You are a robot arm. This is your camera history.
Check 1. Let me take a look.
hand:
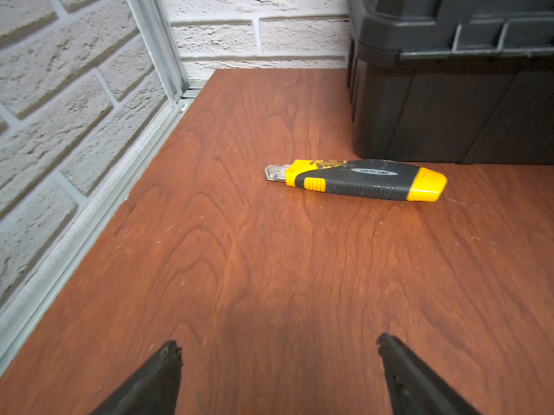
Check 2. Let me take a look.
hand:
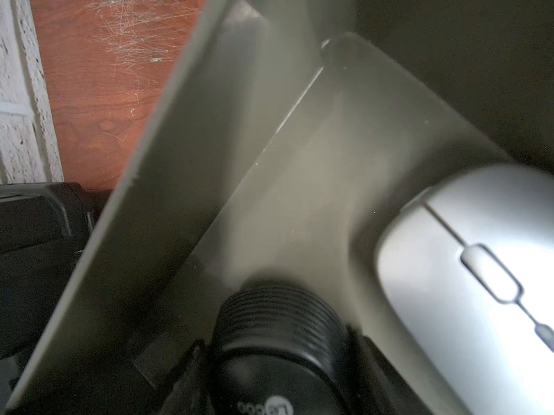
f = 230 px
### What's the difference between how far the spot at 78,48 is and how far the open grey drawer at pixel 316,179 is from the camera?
9.1 inches

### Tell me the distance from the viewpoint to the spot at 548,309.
2.3 inches

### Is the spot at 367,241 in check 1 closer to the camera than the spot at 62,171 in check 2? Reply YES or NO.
YES

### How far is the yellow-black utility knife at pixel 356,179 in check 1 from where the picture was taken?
7.9 inches

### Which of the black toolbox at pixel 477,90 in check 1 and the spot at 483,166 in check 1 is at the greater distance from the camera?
the spot at 483,166 in check 1

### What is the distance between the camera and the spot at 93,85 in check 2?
12.6 inches

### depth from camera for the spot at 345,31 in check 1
13.8 inches

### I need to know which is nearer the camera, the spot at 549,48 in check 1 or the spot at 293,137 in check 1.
the spot at 549,48 in check 1

